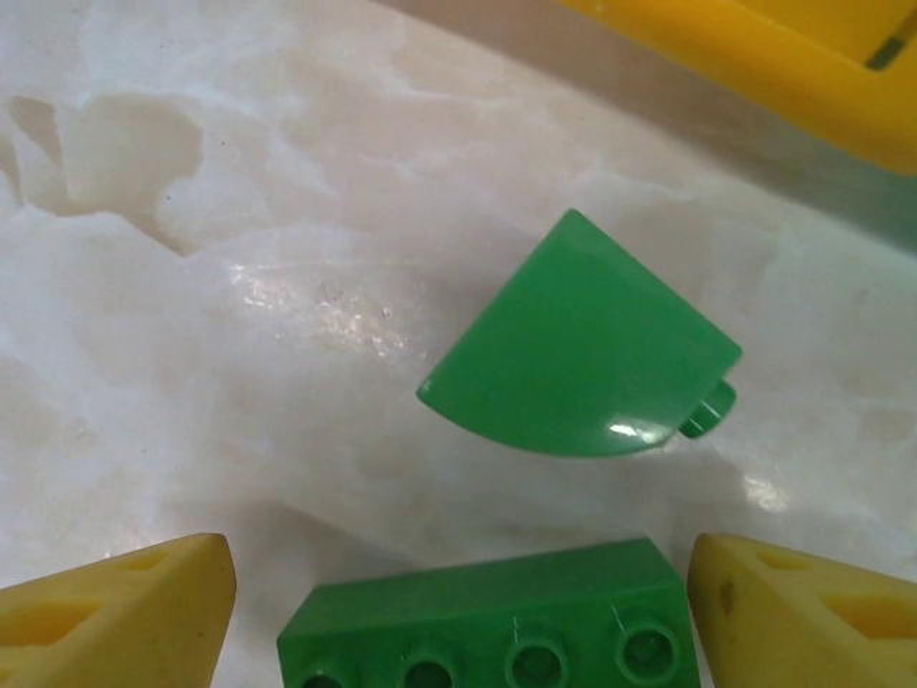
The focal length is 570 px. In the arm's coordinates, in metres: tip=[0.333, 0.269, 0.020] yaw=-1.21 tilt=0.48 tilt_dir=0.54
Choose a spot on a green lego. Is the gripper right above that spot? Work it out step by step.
Green lego: at (591, 617)
Spot straight below the gripper: (467, 542)
Offset right in the image ≈ 0.021 m
Offset up in the image ≈ -0.005 m
Image right, in the arm's axes = (cos(yaw), sin(yaw)) = (cos(-1.21), sin(-1.21)) = (0.353, -0.936)
Image up, in the arm's axes = (-sin(yaw), cos(yaw)) = (0.936, 0.353)
Move = offset right · image right + offset up · image up = 0.021 · (0.353, -0.936) + (-0.005) · (0.936, 0.353) = (0.003, -0.021) m
New position = tip + move = (0.333, 0.269) + (0.003, -0.021) = (0.336, 0.248) m
Distance to move = √(0.003² + (-0.021)²) = 0.021 m
Lined up (within 0.02 m)? 0.021 ≥ 0.02, so no
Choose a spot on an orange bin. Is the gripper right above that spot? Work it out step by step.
Orange bin: at (828, 63)
Spot straight below the gripper: (467, 542)
Offset right in the image ≈ 0.048 m
Offset up in the image ≈ 0.070 m
Image right, in the arm's axes = (cos(yaw), sin(yaw)) = (cos(-1.21), sin(-1.21)) = (0.353, -0.936)
Image up, in the arm's axes = (-sin(yaw), cos(yaw)) = (0.936, 0.353)
Move = offset right · image right + offset up · image up = 0.048 · (0.353, -0.936) + 0.070 · (0.936, 0.353) = (0.082, -0.020) m
New position = tip + move = (0.333, 0.269) + (0.082, -0.020) = (0.415, 0.249) m
Distance to move = √(0.082² + (-0.020)²) = 0.084 m
Lined up (within 0.02 m)? 0.084 ≥ 0.02, so no
